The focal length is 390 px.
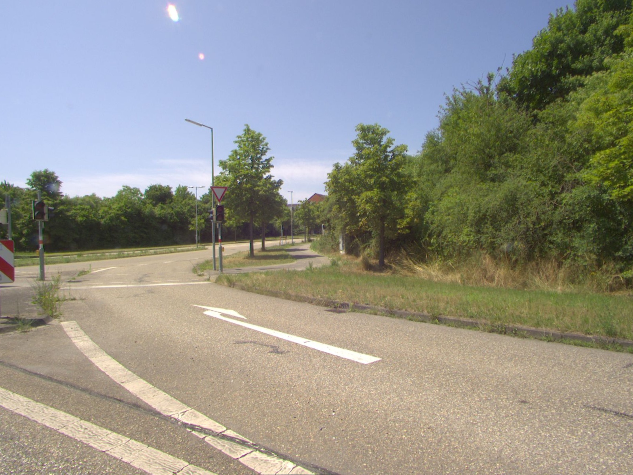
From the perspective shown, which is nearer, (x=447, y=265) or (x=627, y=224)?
(x=627, y=224)

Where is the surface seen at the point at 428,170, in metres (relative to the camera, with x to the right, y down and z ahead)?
(6.18, -3.55, 22.09)

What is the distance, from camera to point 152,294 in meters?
11.2

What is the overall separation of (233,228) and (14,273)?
67.3m

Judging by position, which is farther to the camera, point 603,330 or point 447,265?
point 447,265

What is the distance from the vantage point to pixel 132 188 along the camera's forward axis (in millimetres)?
66524

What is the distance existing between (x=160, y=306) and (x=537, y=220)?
1163 cm

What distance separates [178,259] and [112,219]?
36.3m

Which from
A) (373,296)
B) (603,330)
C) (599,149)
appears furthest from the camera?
(599,149)

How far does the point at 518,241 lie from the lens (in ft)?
44.8

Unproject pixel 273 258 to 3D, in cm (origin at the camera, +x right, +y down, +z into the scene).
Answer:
(-303, 141, 2710)

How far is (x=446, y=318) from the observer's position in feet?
23.9

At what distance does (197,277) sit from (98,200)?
5405cm

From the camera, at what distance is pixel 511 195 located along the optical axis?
13455mm

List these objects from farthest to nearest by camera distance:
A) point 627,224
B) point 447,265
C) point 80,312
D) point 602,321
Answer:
point 447,265, point 627,224, point 80,312, point 602,321

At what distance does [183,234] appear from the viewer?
7369cm

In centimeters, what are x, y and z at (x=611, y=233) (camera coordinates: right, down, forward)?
(871, -12, 1206)

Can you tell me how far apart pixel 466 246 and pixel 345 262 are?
662cm

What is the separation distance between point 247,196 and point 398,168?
1179cm

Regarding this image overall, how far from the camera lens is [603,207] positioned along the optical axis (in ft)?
40.0

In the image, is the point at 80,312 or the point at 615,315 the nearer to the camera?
the point at 615,315

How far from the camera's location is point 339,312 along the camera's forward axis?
8595 millimetres

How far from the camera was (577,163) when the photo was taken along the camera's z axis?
542 inches
